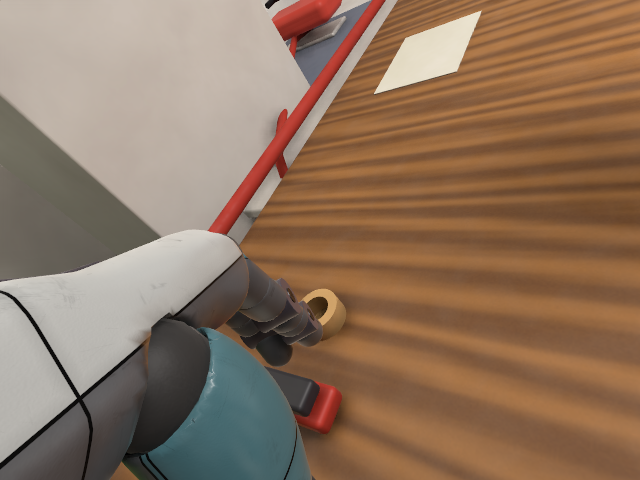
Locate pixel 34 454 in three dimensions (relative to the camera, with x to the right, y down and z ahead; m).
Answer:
(-0.042, 0.032, 0.059)

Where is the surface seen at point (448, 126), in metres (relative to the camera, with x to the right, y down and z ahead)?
(0.230, -0.203, 0.712)

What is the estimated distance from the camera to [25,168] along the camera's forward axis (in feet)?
2.904

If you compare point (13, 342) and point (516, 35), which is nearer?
point (13, 342)

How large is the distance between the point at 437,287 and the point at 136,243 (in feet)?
2.534

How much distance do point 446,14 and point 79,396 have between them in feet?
3.998

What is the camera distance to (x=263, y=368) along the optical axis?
10.7 cm

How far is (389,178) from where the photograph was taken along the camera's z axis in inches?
27.52

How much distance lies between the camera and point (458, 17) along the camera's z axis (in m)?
0.997

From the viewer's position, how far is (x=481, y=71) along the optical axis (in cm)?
77.7

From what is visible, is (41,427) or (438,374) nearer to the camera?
(41,427)

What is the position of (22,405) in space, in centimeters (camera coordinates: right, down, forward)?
(-4.6, 2.6, 6.1)

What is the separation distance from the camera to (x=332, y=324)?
0.521m

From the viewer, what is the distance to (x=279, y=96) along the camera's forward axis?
1.161 metres

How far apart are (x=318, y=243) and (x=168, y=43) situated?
1.964 feet

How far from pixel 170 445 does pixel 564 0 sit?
102.3 centimetres

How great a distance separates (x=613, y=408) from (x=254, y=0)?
3.866 feet

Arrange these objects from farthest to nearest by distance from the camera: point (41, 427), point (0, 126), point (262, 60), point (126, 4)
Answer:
point (262, 60)
point (126, 4)
point (0, 126)
point (41, 427)

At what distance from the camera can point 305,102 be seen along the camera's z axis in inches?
39.25

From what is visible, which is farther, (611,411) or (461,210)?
(461,210)

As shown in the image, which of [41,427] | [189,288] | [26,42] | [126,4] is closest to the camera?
[41,427]

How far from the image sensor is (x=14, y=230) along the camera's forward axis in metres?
1.222

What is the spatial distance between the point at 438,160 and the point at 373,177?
0.119 m
